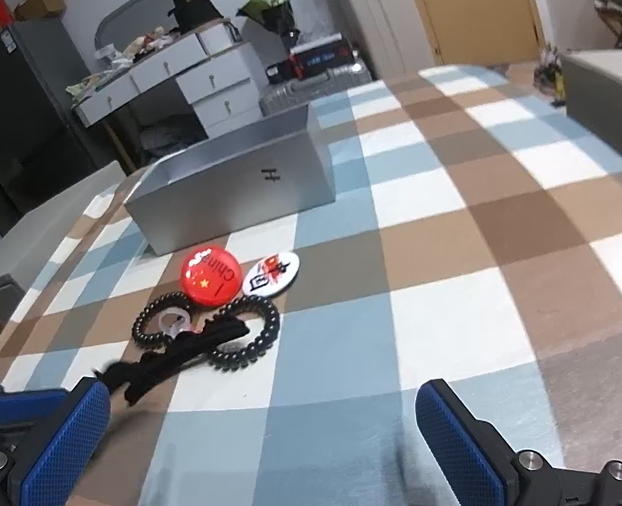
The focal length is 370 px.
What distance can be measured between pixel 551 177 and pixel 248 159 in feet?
0.766

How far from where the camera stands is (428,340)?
6.55 inches

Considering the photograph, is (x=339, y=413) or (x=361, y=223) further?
(x=361, y=223)

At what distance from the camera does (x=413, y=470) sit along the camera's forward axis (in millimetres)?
120

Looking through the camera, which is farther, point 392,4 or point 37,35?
point 37,35

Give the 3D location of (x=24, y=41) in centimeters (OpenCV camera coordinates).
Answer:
(-150.0, -121.1, 128.7)

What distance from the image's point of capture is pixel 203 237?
32.2 centimetres

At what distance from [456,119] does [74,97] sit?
211.5 cm

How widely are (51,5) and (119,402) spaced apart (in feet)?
8.215

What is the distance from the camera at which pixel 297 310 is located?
21.4 cm

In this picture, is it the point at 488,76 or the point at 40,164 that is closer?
the point at 488,76

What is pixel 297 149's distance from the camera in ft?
0.890

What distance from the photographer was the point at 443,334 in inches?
6.52

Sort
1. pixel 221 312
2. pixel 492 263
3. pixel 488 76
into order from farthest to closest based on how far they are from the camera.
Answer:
pixel 488 76
pixel 221 312
pixel 492 263

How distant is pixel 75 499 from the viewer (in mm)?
141

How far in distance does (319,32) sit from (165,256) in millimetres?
1597

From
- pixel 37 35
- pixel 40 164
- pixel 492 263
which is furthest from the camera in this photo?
pixel 40 164

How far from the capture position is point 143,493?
140 mm

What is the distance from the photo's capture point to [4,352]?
0.308 m

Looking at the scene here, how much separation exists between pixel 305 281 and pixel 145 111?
2.267m

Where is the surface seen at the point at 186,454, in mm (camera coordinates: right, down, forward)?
(-60, 100, 154)

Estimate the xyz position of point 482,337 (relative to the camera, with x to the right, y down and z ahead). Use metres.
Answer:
(0.082, 0.038, 0.156)

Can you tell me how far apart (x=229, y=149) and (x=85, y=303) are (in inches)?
8.67
